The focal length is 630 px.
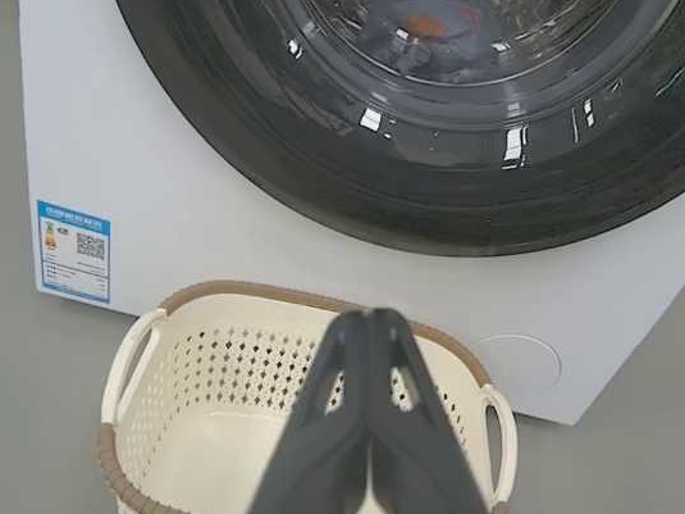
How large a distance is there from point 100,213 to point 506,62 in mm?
363

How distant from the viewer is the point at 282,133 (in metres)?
0.447

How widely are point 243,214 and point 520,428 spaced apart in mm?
371

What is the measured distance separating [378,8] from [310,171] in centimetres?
15.2

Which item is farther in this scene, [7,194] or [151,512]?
[7,194]

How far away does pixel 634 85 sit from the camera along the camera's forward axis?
1.355 ft

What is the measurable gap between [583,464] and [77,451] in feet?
1.574

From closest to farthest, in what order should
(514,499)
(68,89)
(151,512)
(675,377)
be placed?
(151,512) → (68,89) → (514,499) → (675,377)

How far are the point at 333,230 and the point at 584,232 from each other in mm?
193

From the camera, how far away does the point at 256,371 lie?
22.89 inches

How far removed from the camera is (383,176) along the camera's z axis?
1.502 feet

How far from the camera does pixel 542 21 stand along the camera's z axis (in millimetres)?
467

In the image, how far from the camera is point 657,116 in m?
0.408

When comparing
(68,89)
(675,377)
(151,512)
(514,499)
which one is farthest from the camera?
(675,377)

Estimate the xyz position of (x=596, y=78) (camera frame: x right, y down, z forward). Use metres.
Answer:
(0.184, -0.129, 0.437)

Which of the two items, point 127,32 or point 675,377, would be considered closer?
point 127,32

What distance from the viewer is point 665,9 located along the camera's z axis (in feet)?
1.292

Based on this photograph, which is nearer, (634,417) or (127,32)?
(127,32)

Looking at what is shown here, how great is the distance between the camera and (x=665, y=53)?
396mm

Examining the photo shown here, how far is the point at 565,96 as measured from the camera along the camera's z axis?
0.449 m

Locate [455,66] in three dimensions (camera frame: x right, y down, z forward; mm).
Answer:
(94, -160, 516)

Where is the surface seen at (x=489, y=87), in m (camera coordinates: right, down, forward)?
(0.117, -0.134, 0.486)

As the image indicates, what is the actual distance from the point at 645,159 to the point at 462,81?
16.1cm
